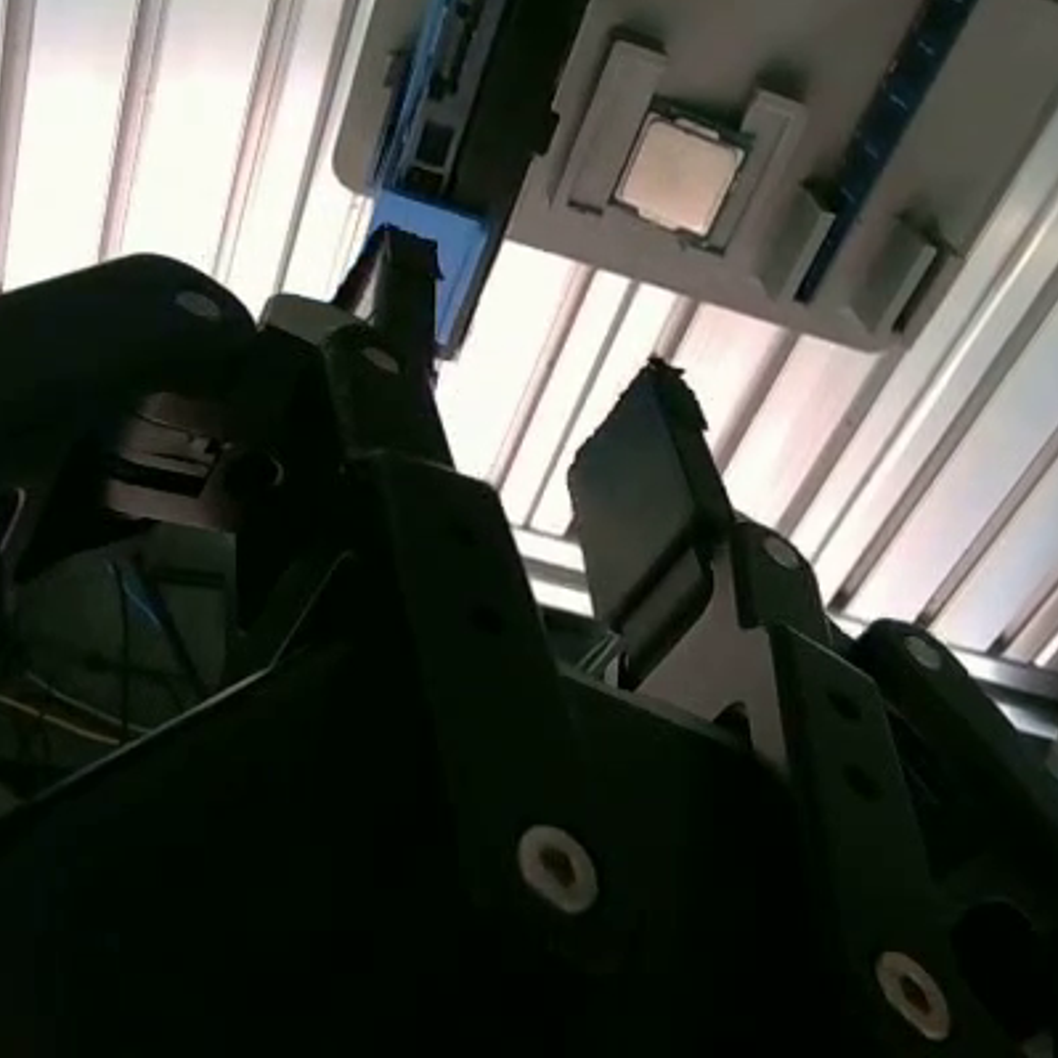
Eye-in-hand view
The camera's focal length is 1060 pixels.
> Can you tell how far the disk at 499,25 is from the camera? Roughly is fine. Answer in a sentence.
I'd say 7 inches.
> How about the chip at 685,171, does it exceed 3 inches across? (Y/N)
N
> Quick one: depth of the chip at 685,171? Roughly is fine. Answer in a sentence.
It's 13 inches away.
> Find the real distance, not the image one, between the disk at 499,25 and the chip at 685,171. Roughly is fine. Tell me briefly.
Roughly 7 inches in a straight line.
